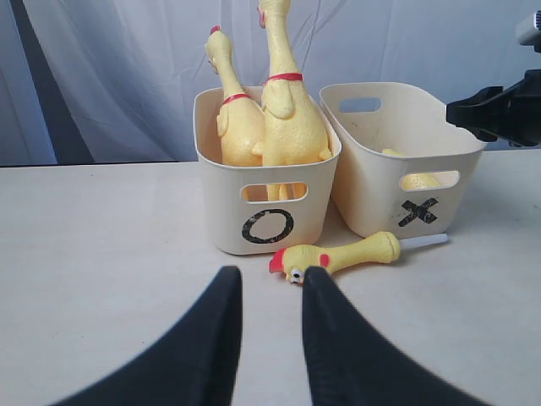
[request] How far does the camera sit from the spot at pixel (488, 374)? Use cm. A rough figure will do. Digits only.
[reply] 42
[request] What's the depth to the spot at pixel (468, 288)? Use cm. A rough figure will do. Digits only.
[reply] 51
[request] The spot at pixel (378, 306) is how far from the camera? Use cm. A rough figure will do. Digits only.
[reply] 49
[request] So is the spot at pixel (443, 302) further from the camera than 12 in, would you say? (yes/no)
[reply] Yes
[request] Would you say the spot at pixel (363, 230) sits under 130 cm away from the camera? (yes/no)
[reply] Yes
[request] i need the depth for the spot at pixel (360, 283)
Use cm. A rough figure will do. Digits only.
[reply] 51
